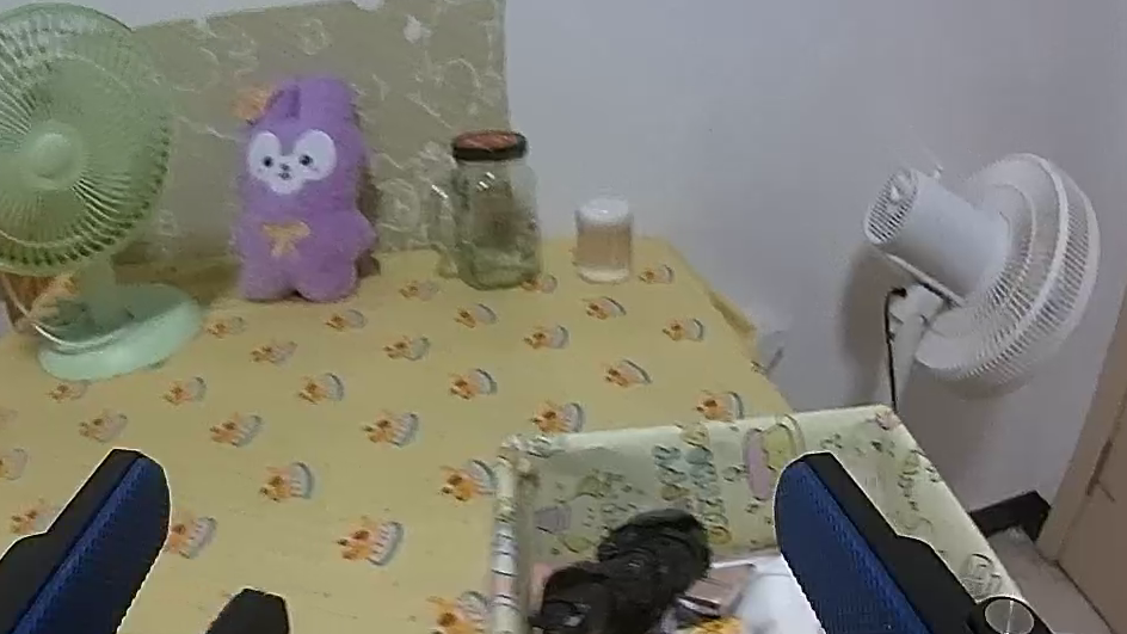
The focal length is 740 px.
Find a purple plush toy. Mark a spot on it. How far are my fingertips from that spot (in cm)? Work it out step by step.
Where the fingertips would meet: pixel (475, 451), depth ≈ 12.9 cm
Purple plush toy: pixel (303, 192), depth ≈ 68.2 cm
Ahead = object depth - fingertip depth = 68.2 - 12.9 = 55.3 cm
Right of the fingertips ≈ -15.7 cm
Down from the fingertips ≈ -8.9 cm
Distance = √(ahead² + right² + down²) = √(55.3² + (-15.7)² + (-8.9)²) = 58.2 cm
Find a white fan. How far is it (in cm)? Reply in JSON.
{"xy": [984, 264], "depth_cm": 64.8}
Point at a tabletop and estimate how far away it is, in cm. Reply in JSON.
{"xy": [285, 419], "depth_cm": 52.0}
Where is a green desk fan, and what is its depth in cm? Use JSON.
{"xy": [53, 168], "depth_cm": 47.8}
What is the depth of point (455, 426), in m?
0.502
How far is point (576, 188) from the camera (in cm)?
80.3
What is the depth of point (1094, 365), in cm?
93.7
